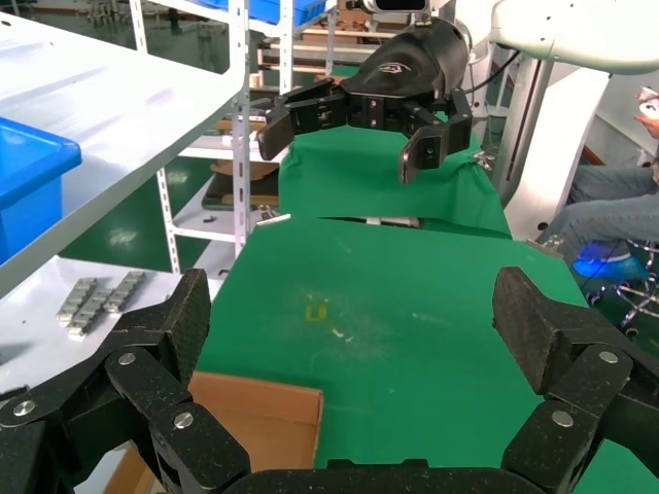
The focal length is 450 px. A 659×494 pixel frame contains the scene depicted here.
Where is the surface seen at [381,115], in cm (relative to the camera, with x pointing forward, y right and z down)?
(36.5, 4.2, -10.6)

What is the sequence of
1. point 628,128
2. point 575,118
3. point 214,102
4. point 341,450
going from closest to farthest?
point 341,450, point 214,102, point 575,118, point 628,128

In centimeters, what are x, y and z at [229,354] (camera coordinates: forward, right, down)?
(62.2, -14.1, 15.1)

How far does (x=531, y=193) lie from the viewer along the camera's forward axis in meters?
2.035

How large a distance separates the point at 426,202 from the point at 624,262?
58.18 inches

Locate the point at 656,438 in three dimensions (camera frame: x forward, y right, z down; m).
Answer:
(0.099, 0.072, 0.042)

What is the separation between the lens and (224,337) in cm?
65.0

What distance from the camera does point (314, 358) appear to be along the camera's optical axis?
62.5 cm

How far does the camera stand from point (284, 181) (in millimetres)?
1446

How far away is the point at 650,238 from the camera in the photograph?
1.743m

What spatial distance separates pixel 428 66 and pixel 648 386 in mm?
320

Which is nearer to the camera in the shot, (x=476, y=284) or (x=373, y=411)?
(x=373, y=411)

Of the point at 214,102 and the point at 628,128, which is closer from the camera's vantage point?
the point at 214,102

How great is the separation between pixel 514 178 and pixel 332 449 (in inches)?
68.95

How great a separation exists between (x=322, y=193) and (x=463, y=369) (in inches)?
36.53

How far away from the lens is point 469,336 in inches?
26.79

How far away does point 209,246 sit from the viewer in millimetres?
2189

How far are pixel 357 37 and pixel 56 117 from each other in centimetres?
293.3

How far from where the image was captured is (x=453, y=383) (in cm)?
60.3

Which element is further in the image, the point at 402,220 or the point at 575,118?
the point at 575,118

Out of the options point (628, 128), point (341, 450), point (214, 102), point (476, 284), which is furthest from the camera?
point (628, 128)

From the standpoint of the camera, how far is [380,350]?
645 millimetres

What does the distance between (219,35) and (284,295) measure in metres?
5.048
